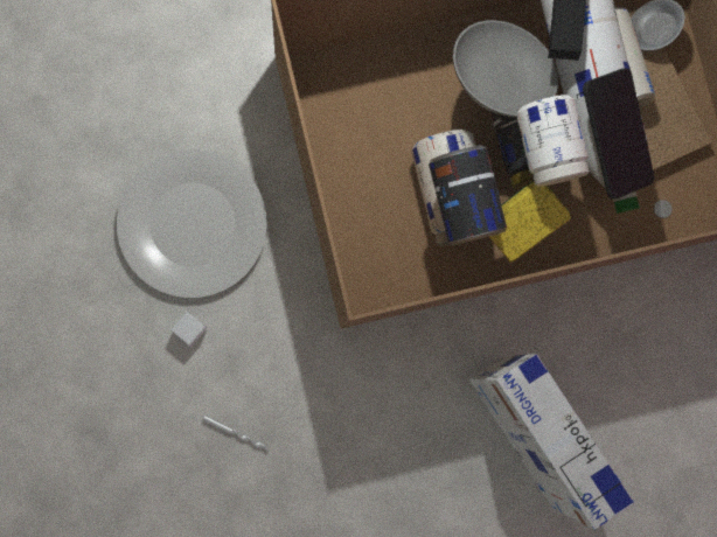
Give the depth of the bowl at (658,23) relative to the camera. Reply in plain English. -> The scene depth at the bowl at (658,23) is 1.34 m.
Give the depth of the jar at (552,140) relative to the camera. Reply in plain English. -> The scene depth at the jar at (552,140) is 1.13 m.
Give the depth of the spot at pixel (394,201) relative to the camera. Reply in plain English. -> The scene depth at the spot at pixel (394,201) is 1.33 m.
Give the depth of the can at (467,195) relative to the camera. Reply in plain English. -> The scene depth at the can at (467,195) is 1.14 m.
Give the depth of the spot at pixel (649,127) relative to the camera. Reply in plain English. -> The scene depth at the spot at pixel (649,127) is 1.34 m.
